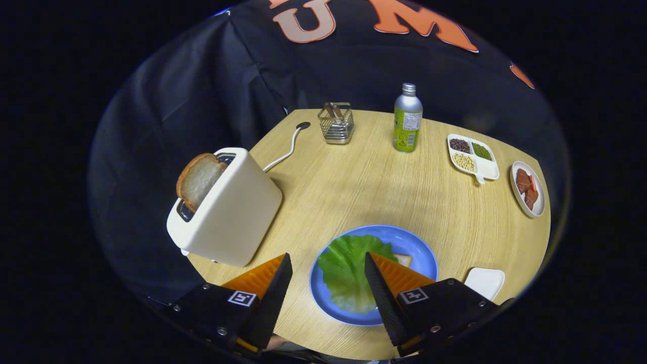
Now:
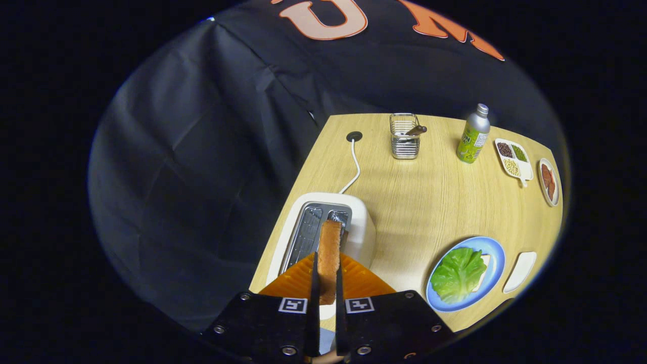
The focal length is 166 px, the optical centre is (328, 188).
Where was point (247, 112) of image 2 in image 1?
[230, 100]
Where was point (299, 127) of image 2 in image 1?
[272, 119]
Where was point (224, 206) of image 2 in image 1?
hidden
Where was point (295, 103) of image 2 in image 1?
[273, 97]
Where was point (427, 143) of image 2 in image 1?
[365, 133]
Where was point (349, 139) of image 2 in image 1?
[297, 127]
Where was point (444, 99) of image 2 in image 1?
hidden
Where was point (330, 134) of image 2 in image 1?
[286, 124]
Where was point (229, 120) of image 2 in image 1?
[213, 105]
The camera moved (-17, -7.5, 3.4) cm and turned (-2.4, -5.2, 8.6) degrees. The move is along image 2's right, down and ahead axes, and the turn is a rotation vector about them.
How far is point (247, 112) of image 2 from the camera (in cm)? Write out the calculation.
In image 1: (230, 100)
Lens distortion: too large to triangulate
Estimated depth ≈ 68.6 cm
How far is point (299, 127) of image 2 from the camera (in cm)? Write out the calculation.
In image 1: (272, 119)
Lens distortion: too large to triangulate
Estimated depth ≈ 88.9 cm
